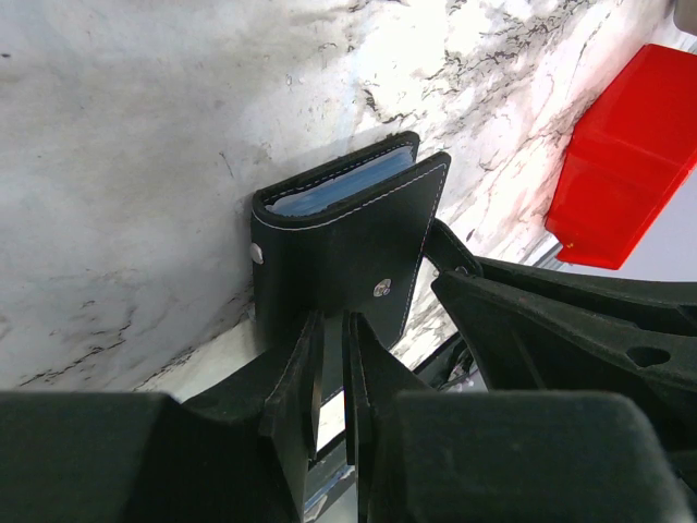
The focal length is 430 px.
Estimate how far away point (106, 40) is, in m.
0.072
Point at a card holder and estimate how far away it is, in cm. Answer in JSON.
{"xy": [340, 231], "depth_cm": 12.3}
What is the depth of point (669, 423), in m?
0.114
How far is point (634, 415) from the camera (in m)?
0.033
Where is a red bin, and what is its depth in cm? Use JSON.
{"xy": [633, 147], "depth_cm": 29.5}
